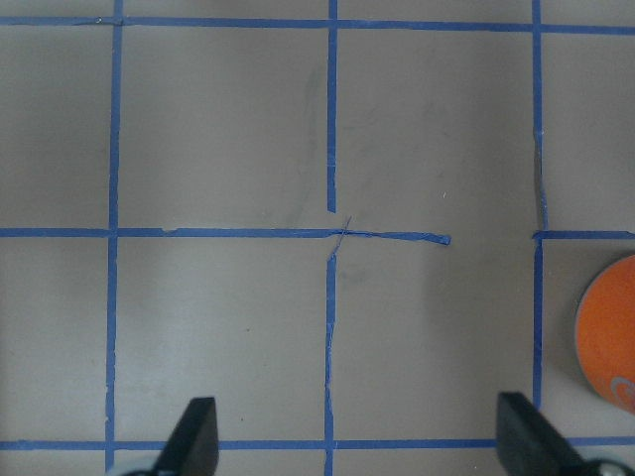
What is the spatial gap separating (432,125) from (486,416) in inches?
13.31

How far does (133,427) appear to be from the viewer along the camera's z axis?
0.513 m

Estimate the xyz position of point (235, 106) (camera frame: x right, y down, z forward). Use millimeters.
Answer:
(-93, -150, 517)

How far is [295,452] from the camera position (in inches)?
20.39

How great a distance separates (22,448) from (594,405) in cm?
65.0

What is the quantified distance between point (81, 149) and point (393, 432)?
18.62 inches

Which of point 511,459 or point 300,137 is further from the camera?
point 300,137

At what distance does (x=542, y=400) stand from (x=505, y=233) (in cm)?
19.6

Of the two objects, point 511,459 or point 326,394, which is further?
point 326,394

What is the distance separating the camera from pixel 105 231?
51.3 centimetres

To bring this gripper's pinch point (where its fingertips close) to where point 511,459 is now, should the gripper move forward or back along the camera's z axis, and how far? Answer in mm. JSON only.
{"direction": "back", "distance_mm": 26}

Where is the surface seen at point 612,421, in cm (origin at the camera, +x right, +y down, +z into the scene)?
(33.9, 21.1, 52.9)

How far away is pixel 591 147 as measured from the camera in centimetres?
52.8

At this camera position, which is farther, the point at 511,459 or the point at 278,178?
the point at 278,178

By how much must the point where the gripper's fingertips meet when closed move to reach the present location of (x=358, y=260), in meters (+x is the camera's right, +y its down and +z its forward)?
(0.033, -0.035, 0.360)

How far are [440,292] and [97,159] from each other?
0.412 m

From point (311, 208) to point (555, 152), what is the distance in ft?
0.942

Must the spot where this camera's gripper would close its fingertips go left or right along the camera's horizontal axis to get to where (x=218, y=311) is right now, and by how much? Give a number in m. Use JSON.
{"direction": "left", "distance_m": 0.124}

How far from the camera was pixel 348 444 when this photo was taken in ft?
1.705

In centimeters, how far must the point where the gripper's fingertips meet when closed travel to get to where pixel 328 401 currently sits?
38.0

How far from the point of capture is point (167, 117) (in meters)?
0.515

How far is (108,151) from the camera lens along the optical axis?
51.3 cm

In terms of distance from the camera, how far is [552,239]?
527mm

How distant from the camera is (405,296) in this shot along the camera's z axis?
1.713 ft

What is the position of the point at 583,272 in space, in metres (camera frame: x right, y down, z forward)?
(0.304, 0.037, 0.528)
